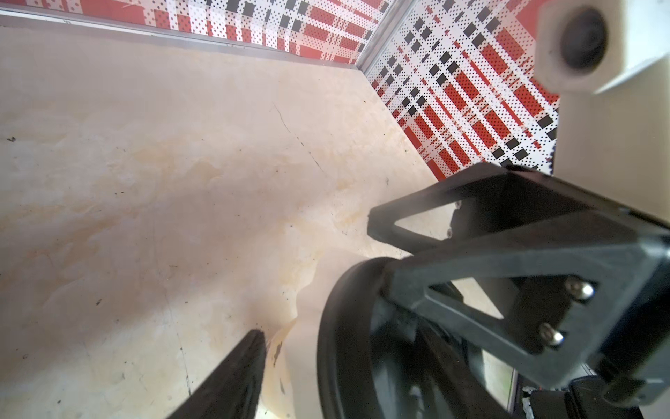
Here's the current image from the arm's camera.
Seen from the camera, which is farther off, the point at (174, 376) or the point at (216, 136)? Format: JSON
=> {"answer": "point at (216, 136)"}
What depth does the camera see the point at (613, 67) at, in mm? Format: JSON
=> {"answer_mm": 84}
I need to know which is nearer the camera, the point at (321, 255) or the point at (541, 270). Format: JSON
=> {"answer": "point at (541, 270)"}
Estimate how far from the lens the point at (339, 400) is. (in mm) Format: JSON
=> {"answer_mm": 76}
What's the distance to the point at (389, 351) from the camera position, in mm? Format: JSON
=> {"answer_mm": 89}
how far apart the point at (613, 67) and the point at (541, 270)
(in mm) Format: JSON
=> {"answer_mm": 73}
